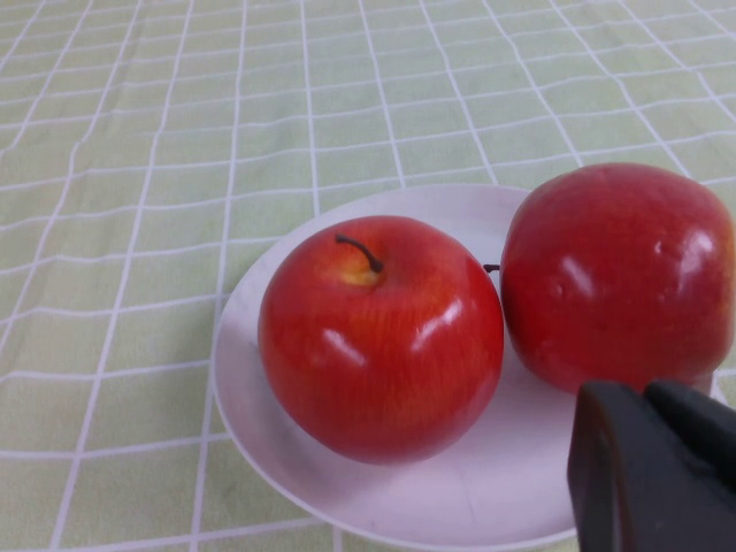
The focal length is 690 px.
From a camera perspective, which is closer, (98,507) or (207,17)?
(98,507)

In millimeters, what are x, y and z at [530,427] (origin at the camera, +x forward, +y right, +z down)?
(252, 60, 51)

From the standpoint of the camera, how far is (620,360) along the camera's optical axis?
0.705 feet

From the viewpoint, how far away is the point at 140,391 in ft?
0.933

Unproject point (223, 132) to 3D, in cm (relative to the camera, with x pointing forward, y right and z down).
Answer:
(43.7, -8.8, -9.6)

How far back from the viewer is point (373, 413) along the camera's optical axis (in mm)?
202

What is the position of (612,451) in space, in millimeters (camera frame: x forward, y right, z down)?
(68, 24, 16)

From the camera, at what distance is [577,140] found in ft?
1.288

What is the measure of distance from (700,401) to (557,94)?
371 mm

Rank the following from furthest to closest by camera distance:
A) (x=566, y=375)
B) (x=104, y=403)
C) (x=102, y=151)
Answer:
(x=102, y=151) > (x=104, y=403) > (x=566, y=375)

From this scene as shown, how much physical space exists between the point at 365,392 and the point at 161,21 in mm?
490

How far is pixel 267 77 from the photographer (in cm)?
49.0

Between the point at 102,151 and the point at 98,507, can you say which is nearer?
the point at 98,507

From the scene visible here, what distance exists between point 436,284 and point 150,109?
330 mm

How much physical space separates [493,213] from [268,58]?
10.34 inches

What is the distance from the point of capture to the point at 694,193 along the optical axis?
223 mm

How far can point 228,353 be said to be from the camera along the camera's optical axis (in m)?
0.275

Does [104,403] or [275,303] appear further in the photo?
[104,403]

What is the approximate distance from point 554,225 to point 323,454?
11.4cm

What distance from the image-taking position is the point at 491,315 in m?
0.218

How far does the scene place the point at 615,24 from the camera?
19.79 inches

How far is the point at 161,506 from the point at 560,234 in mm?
165

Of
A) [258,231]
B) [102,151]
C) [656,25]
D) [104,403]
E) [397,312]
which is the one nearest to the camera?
[397,312]
